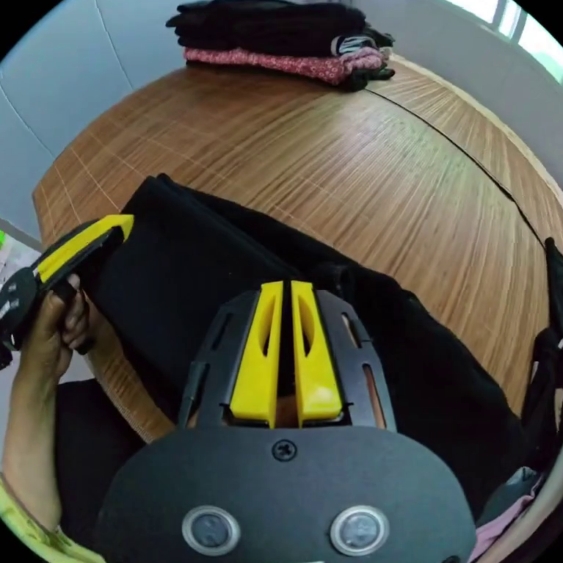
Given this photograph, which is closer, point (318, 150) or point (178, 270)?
point (178, 270)

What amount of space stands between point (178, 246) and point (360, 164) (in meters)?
0.26

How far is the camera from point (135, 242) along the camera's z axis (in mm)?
170

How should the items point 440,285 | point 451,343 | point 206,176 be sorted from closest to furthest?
1. point 451,343
2. point 440,285
3. point 206,176

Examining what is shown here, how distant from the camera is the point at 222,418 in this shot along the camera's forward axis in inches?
2.16

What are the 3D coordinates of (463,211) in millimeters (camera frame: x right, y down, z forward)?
(283, -116, 232)

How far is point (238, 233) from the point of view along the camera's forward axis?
0.18m

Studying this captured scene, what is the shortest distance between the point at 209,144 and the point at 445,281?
0.38 meters

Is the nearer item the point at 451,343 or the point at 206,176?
the point at 451,343

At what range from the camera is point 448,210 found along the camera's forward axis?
23.1 cm

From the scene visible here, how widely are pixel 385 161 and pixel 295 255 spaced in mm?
225

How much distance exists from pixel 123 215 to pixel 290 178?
19.8 cm

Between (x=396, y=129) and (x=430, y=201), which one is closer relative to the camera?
(x=430, y=201)

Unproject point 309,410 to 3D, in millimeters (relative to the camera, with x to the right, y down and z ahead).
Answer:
(9, 41, 57)

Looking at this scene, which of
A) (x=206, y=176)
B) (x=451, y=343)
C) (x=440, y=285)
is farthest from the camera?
(x=206, y=176)

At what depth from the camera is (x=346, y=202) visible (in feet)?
0.75

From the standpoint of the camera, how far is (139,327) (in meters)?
0.15

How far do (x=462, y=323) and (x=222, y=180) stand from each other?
1.157ft

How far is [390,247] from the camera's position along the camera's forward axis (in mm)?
213

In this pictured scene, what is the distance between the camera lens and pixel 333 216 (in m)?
0.22

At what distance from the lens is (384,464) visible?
0.116 feet

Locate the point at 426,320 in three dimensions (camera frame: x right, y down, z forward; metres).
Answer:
(0.132, 0.033, 0.154)

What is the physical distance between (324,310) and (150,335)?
5.58 inches
